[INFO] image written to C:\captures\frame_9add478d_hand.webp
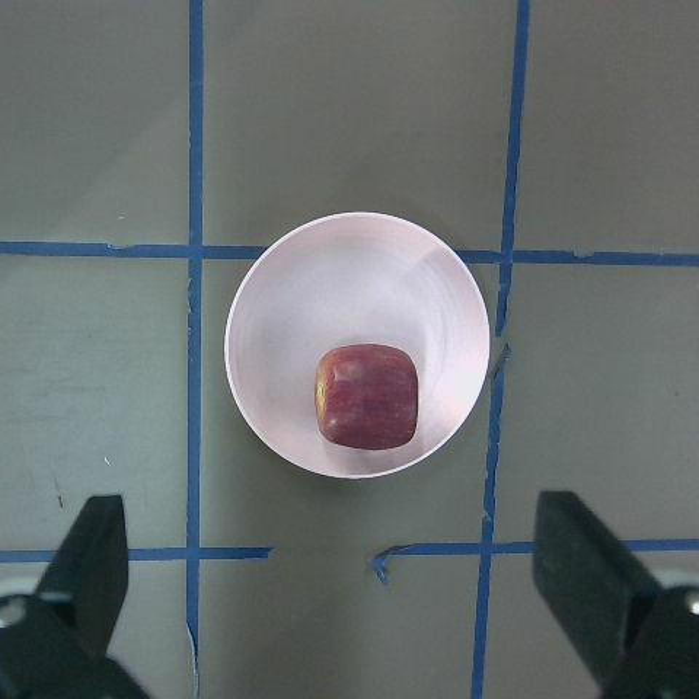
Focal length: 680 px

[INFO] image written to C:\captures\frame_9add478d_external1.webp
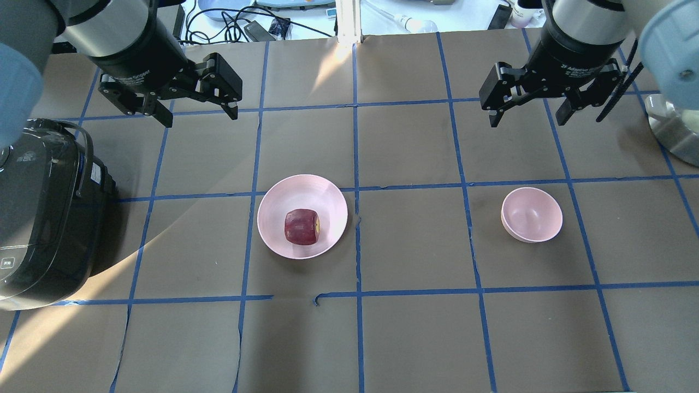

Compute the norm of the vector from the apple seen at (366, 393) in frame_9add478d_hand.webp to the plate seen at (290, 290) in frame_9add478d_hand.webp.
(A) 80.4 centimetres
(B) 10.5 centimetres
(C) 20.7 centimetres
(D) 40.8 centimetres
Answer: B
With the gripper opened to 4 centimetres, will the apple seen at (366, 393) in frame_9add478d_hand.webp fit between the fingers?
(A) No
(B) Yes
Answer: A
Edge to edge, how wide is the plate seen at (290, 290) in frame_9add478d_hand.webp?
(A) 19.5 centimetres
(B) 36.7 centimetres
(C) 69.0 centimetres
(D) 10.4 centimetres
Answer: A
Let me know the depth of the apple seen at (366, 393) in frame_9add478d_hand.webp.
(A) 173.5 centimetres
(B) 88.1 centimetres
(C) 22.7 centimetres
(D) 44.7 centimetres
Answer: D
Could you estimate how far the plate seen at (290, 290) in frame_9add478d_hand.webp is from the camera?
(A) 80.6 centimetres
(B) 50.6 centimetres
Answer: B
